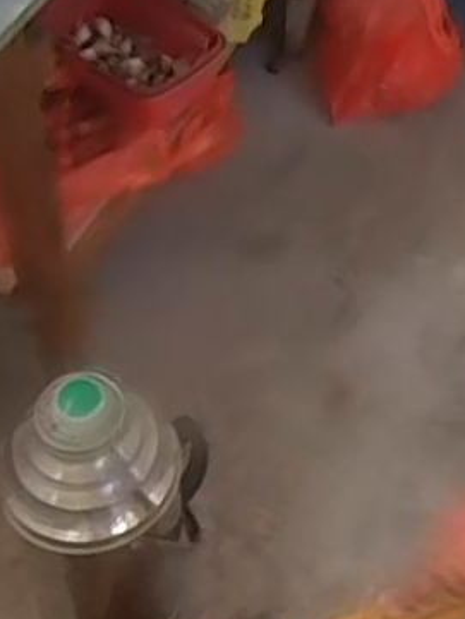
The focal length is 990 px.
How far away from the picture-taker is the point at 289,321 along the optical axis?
1.223 meters

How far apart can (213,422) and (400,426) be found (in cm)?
22.6

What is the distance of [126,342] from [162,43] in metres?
0.355

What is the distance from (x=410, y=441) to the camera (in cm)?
118.0

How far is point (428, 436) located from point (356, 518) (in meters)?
0.136

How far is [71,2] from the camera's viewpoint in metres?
1.154

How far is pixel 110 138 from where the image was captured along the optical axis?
1050 mm

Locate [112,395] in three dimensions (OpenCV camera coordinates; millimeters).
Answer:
(-92, 65, 786)

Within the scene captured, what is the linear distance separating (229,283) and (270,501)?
10.46 inches

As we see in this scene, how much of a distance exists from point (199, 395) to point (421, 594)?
568mm

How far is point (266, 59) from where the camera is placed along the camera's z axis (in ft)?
4.944

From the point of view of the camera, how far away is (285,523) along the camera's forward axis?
112.9 centimetres

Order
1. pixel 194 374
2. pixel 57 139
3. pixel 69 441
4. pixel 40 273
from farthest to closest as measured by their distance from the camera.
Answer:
pixel 194 374 > pixel 57 139 > pixel 40 273 > pixel 69 441

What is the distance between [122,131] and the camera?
41.49 inches

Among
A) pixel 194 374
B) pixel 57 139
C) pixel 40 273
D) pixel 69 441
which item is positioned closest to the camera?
pixel 69 441

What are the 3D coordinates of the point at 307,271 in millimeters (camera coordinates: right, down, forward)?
(99, -50, 1292)

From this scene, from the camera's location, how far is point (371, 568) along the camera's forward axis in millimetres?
1112

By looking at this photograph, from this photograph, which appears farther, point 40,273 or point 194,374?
point 194,374

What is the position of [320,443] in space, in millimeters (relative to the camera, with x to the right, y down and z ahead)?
(103, 156, 1164)

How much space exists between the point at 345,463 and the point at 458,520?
1.901ft

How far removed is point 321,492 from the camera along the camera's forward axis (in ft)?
3.749

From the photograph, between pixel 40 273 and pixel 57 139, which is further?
pixel 57 139
